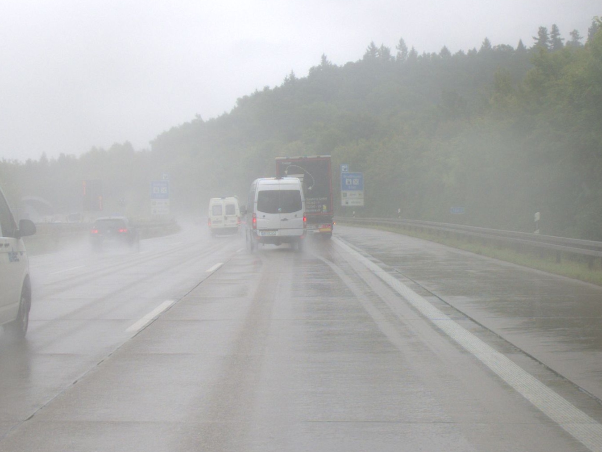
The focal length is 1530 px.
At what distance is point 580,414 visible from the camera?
433 inches

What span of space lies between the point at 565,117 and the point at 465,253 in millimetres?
7819

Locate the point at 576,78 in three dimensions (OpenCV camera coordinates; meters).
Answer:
(10.66, -5.66, 59.22)

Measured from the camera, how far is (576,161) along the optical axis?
2341 inches

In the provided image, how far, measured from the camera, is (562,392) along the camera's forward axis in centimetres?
1254

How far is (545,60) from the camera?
6601 centimetres

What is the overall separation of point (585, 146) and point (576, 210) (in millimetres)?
2819

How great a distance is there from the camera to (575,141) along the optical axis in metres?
55.5

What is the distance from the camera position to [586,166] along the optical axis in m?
56.3

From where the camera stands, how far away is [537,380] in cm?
1330

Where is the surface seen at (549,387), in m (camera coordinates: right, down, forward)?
(2.12, 1.36, 13.03)

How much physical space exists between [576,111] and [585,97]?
5.36 metres

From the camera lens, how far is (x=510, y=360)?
15017mm

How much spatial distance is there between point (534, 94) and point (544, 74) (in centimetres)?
97

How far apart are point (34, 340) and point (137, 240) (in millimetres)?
47285

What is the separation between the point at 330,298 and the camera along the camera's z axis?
232 ft

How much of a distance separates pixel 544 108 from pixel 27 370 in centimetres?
5529

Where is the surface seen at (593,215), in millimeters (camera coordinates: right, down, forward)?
(9751, -367, 51016)
